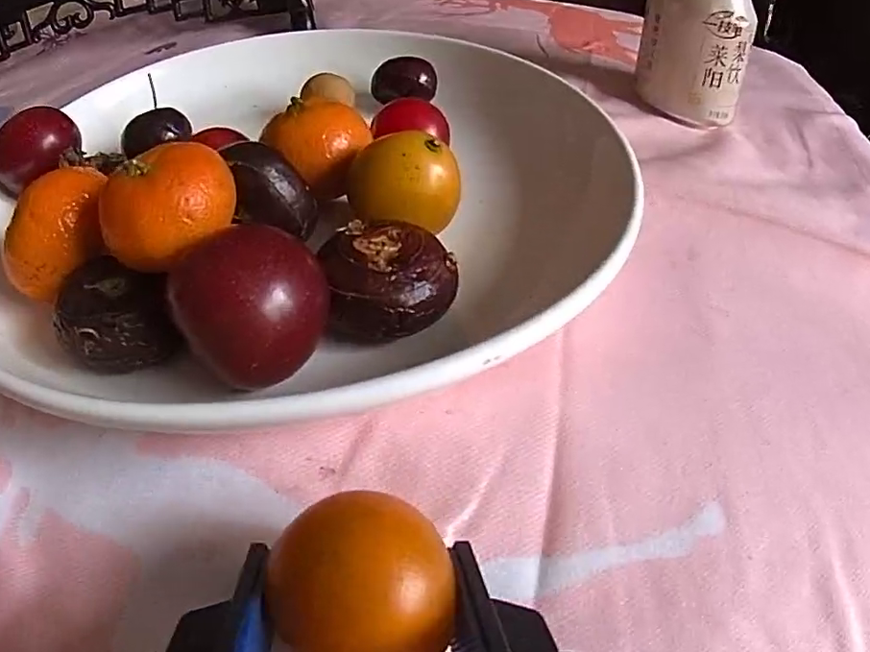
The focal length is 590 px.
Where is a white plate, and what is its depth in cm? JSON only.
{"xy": [545, 224], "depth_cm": 18.7}
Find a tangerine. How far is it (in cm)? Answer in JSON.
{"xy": [359, 574], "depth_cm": 9.6}
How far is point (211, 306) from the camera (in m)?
0.130
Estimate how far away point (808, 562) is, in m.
0.118
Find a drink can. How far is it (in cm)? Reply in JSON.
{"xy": [700, 20], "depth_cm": 22.1}
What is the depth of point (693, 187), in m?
0.212
